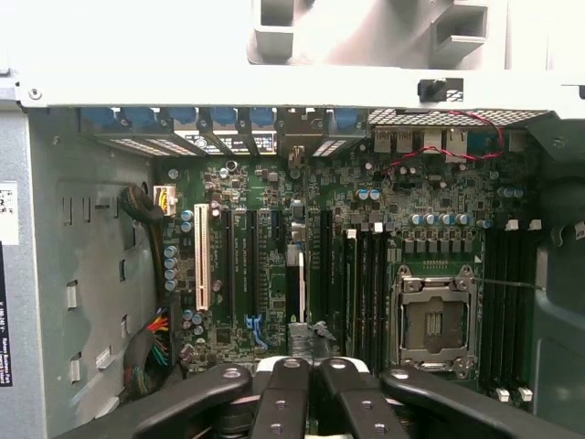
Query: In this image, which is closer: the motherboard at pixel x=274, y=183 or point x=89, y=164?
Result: point x=89, y=164
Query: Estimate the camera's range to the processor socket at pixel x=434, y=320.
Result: 0.312 meters
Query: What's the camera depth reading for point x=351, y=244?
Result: 0.284 meters
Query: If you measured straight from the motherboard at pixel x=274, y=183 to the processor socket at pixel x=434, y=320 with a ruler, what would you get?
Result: 0.182 meters
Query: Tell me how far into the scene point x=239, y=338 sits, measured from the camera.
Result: 0.307 meters
